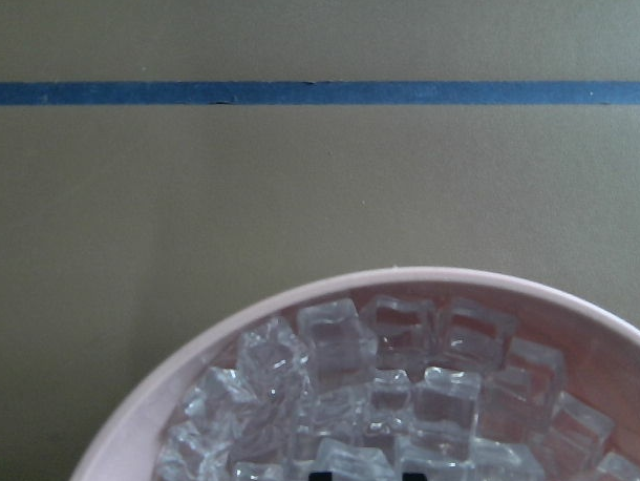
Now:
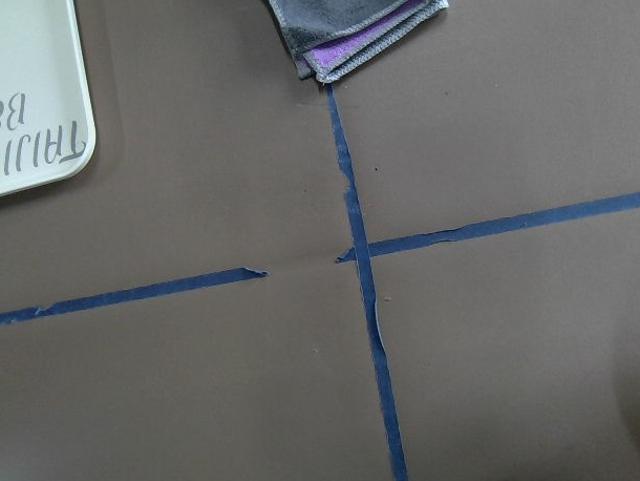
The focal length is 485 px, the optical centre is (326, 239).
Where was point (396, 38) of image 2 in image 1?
out of view
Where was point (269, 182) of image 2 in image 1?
out of view
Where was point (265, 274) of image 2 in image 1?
out of view
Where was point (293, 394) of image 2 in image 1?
out of view
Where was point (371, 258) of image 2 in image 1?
out of view
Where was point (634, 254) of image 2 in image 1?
[193, 173]
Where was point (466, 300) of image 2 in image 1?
out of view
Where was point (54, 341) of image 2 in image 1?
out of view
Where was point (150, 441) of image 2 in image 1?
out of view
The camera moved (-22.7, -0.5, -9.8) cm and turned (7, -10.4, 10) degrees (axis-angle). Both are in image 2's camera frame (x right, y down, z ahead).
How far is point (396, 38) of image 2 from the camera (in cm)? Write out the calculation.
In image 1: out of view, so can't triangulate
Estimated depth ~ 35.3 cm
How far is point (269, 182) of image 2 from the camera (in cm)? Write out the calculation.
In image 1: out of view, so can't triangulate
Estimated depth ~ 37.1 cm
